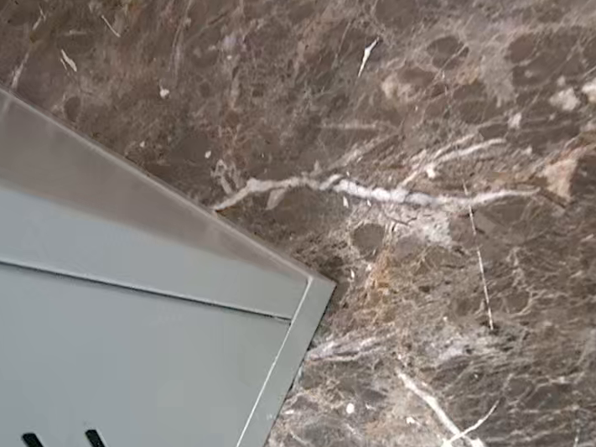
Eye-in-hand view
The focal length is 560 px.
What's the depth of point 584,38 in this frame? Give it in m. Round it.
=> Roughly 0.22 m.
Identify the one closer to the camera: point 470,7 or point 124,54.
=> Point 470,7.
Give me the depth of point 593,267. Give it in m. Round it.
=> Roughly 0.19 m.
